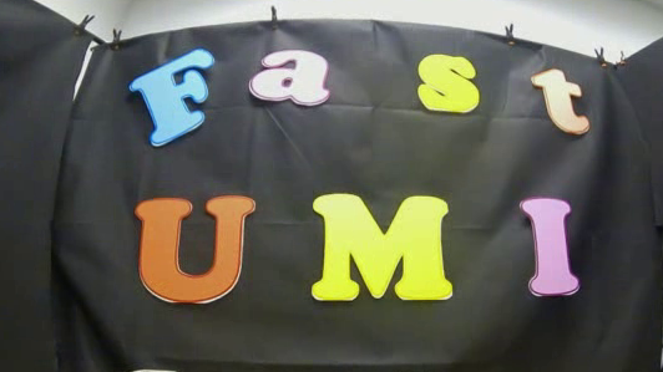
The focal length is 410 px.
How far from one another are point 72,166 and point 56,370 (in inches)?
23.68

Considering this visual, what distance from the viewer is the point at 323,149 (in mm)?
1013

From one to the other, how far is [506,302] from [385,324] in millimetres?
304

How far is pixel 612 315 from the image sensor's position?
0.801 m

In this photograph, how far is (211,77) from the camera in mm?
1093

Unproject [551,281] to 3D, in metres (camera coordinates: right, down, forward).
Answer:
(0.553, 0.237, 0.863)

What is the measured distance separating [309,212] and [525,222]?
54.6 centimetres

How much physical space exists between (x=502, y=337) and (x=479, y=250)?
0.248 metres

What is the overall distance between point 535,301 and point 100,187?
1.148 metres

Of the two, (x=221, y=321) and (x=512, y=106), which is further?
(x=512, y=106)

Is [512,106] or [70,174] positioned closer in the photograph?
[70,174]

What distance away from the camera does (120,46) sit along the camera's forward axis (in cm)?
112.4

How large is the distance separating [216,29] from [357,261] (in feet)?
3.075

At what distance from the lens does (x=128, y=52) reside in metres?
1.116

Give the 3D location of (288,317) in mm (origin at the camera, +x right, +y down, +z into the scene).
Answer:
(-99, 336, 850)

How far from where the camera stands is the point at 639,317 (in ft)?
2.577

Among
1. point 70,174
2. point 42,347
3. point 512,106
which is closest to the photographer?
point 42,347

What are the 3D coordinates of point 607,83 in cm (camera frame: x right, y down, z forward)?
(90.7, -47.9, 109.2)

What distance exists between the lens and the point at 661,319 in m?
0.779

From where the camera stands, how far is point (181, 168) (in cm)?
98.5

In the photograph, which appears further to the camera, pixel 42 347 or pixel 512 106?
pixel 512 106

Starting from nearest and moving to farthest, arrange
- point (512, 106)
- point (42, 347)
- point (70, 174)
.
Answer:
point (42, 347) < point (70, 174) < point (512, 106)

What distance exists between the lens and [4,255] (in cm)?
67.5
